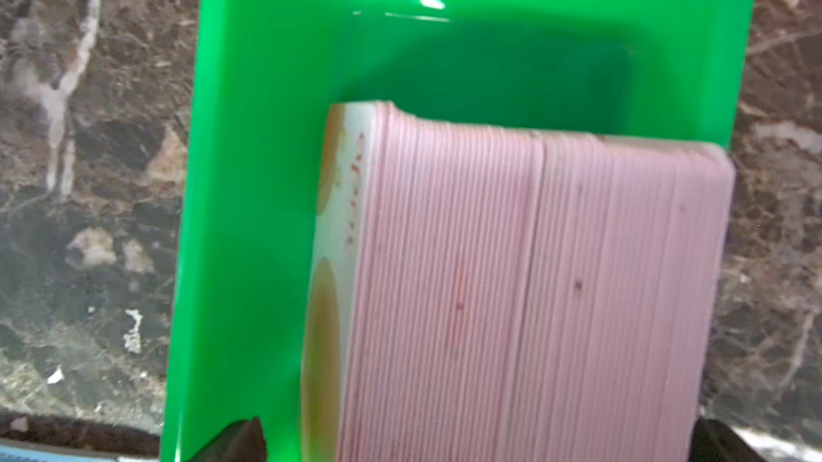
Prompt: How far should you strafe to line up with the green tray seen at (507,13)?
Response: Taken left-right from the claw, the green tray is located 0.8 centimetres to the right.

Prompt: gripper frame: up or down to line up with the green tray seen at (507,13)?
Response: To aim directly at the green tray seen at (507,13), the end effector must shift, in its own frame, up.

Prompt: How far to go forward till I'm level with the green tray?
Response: For the fingertips to be even with the green tray, the arm must advance 5.5 centimetres.

